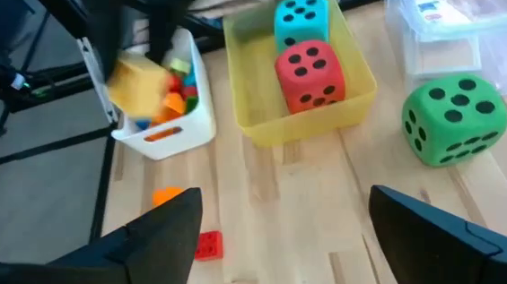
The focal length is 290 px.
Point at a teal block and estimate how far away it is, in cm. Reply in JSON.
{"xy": [301, 14], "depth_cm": 43.6}
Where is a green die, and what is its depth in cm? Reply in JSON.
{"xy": [455, 113], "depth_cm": 30.4}
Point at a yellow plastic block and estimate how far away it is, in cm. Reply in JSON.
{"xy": [137, 82], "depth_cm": 17.5}
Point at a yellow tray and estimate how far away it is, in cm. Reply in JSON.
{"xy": [273, 127], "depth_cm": 38.4}
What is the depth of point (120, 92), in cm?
18.0
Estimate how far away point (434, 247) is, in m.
0.073
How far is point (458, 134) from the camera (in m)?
0.298
